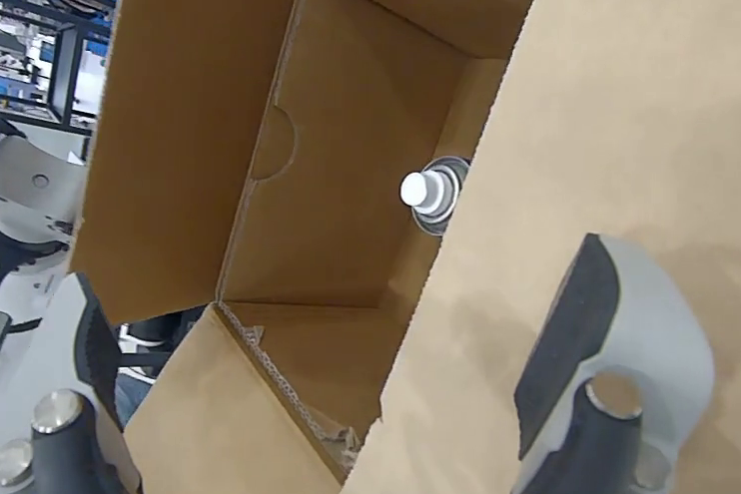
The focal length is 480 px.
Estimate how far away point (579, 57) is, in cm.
13.9
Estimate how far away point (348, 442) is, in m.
0.222
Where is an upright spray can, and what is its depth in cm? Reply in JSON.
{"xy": [423, 190], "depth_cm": 23.5}
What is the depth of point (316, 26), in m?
0.301
